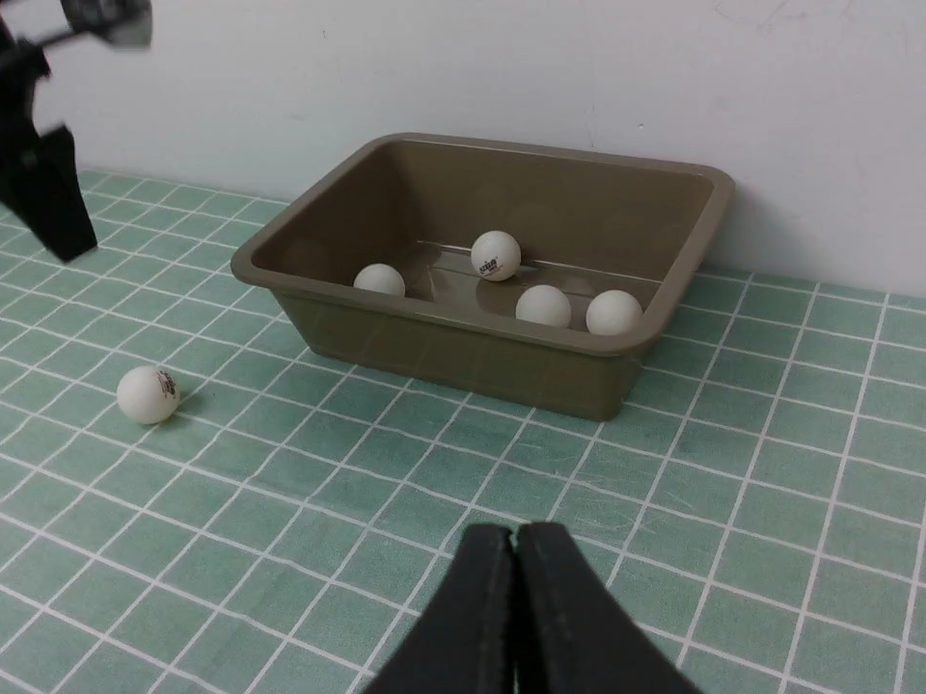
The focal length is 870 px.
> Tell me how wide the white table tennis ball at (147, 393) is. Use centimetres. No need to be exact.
4 centimetres
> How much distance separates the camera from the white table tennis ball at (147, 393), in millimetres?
605 millimetres
